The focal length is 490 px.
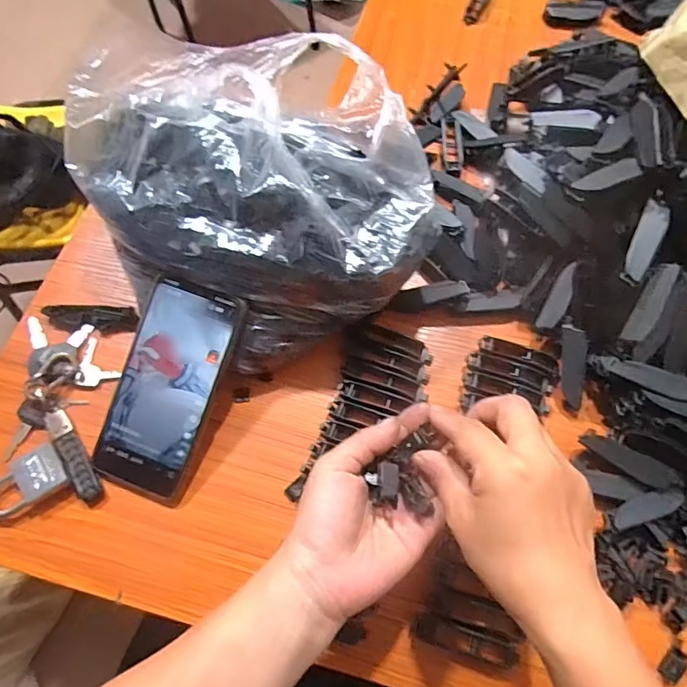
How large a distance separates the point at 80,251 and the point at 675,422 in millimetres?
533

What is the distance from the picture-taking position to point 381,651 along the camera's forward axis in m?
0.349

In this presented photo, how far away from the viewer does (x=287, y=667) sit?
10.23 inches

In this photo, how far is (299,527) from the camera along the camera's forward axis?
0.278 meters

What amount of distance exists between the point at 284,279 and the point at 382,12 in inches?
19.04

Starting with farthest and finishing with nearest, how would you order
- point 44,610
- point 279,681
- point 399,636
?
1. point 44,610
2. point 399,636
3. point 279,681

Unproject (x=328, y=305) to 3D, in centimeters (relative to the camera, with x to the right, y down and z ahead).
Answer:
(-1.1, -2.9, 38.6)

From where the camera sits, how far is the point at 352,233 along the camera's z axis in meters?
0.373

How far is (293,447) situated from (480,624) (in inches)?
7.39

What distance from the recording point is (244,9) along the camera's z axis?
1569 millimetres

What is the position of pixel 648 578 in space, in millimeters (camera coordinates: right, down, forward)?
(220, 170, 356)

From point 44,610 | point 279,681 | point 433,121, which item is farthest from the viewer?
point 44,610

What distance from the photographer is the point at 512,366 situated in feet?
1.390

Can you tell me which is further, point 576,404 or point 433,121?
point 433,121

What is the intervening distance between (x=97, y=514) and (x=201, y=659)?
0.174m

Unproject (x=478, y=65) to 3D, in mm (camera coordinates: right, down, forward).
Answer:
(166, -340, 603)

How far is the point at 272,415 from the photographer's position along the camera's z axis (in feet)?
1.369

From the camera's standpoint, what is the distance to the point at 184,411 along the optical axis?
382 mm

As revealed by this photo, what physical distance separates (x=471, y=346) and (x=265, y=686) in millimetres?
304

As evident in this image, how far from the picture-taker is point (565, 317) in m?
0.420

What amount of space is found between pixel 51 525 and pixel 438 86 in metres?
0.581

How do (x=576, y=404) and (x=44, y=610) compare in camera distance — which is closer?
(x=576, y=404)

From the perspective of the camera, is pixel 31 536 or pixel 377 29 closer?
pixel 31 536
